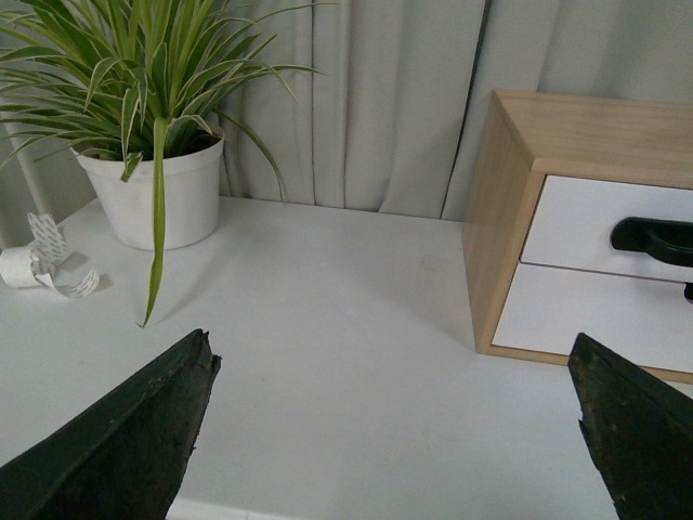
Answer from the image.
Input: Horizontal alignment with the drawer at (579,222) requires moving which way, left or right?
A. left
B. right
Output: B.
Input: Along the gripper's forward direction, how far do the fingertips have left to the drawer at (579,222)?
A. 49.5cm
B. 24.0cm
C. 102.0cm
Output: B.
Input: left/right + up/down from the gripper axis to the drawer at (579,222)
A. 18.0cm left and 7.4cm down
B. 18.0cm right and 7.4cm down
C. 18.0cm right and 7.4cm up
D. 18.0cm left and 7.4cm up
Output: B.
